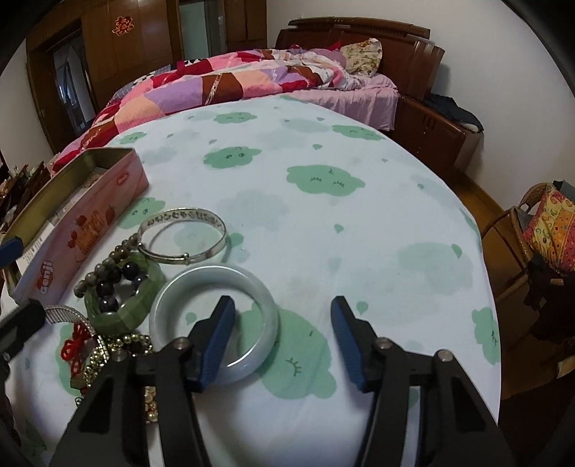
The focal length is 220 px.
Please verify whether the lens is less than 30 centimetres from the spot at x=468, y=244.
yes
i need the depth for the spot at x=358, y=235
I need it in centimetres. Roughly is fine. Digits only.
15
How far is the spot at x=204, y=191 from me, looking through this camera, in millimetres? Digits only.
193
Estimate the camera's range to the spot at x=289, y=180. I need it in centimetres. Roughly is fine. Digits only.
19
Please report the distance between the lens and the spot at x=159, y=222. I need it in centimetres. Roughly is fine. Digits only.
17
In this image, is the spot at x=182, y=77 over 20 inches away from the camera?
yes
